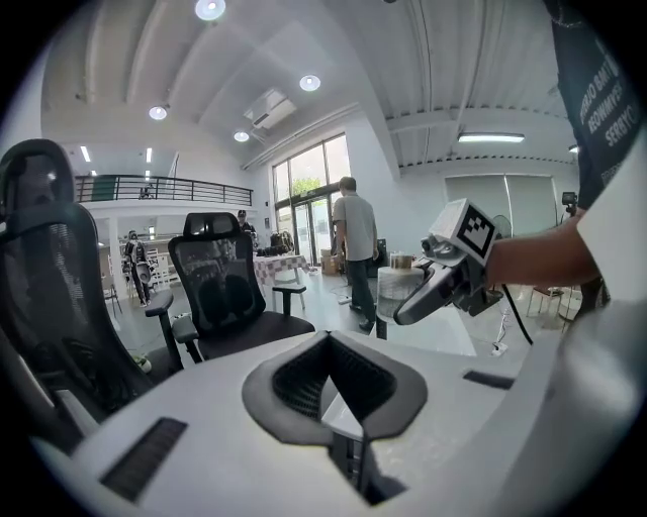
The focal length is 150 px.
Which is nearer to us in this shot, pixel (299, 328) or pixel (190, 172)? Pixel (299, 328).
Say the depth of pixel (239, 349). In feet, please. About 1.9 feet.
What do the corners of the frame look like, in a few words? Black, from fisheye vignetting
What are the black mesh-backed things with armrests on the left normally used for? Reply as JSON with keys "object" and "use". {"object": "office chair", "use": "sitting at a desk"}
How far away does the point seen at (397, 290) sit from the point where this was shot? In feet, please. About 0.6 feet.
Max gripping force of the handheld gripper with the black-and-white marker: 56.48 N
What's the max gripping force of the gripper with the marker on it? 56.48 N
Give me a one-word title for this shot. Workspace
